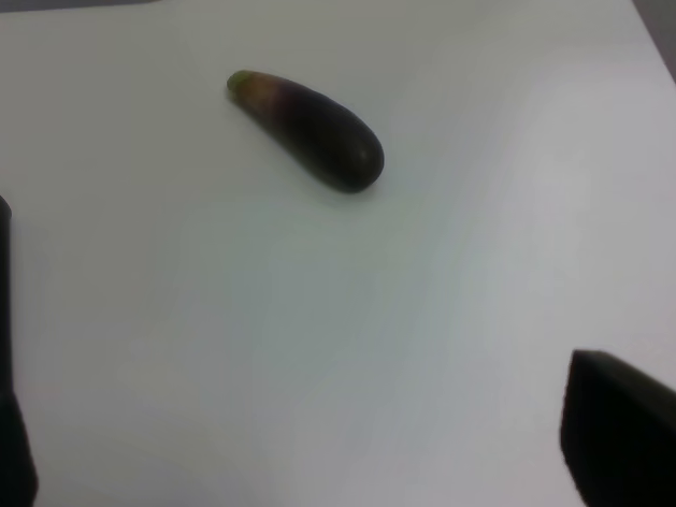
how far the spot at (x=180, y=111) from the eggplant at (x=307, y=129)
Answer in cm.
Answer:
11 centimeters
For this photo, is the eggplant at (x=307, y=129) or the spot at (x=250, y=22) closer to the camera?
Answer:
The eggplant at (x=307, y=129)
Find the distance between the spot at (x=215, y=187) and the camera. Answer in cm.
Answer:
46 centimeters
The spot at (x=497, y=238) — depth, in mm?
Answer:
438 millimeters
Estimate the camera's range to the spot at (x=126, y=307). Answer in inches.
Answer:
16 inches
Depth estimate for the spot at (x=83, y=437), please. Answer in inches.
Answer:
14 inches
